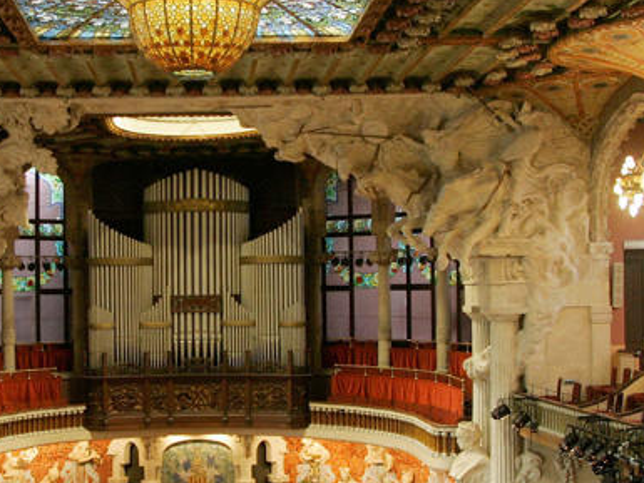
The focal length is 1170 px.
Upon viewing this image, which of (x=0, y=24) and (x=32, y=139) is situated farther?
(x=32, y=139)

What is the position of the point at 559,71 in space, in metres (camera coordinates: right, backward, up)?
(3.65, -18.63, 2.65)

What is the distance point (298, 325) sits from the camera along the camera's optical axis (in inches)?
1018

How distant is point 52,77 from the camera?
1879 cm

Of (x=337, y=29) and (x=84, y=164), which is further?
(x=84, y=164)

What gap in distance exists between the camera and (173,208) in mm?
26012

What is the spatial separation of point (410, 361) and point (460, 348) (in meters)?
1.25

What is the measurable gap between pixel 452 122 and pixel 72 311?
34.1 ft

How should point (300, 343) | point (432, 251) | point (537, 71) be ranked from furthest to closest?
point (300, 343) → point (432, 251) → point (537, 71)

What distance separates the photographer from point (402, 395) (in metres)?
24.0

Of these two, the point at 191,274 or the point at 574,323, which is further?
the point at 191,274

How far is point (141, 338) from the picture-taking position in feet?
84.3

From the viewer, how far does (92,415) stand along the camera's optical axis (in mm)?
25128

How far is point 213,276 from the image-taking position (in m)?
26.0

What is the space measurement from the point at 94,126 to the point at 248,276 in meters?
4.77

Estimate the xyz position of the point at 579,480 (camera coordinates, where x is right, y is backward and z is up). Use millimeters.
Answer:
(4240, -19834, -3975)

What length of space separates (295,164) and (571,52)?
35.6ft

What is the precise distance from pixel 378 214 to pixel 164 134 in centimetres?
498

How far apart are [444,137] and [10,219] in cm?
805

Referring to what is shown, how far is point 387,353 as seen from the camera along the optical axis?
2544 cm

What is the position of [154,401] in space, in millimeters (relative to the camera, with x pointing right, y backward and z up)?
(-3677, -25332, -3527)

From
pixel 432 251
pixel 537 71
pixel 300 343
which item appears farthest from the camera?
pixel 300 343

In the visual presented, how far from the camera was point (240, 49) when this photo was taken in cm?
1054
